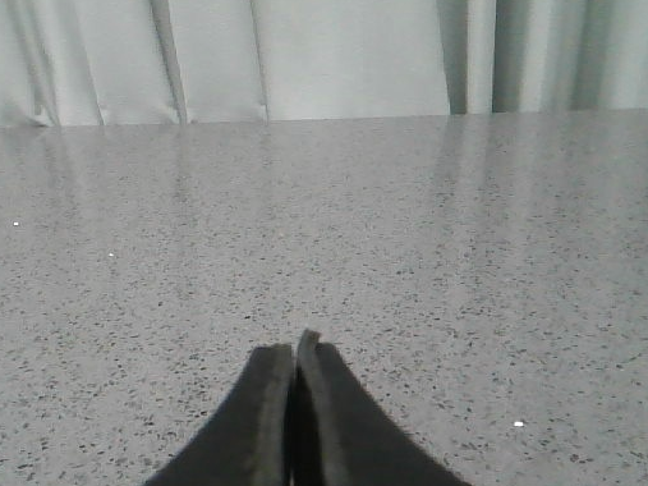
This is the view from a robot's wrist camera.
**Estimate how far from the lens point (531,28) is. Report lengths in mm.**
About 664 mm.

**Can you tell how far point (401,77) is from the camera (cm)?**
About 66.1 cm.

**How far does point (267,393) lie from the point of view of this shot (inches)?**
About 3.8 in.

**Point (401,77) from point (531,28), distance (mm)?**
About 141 mm.

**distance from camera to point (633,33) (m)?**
About 0.654 m.

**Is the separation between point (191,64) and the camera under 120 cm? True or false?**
True.

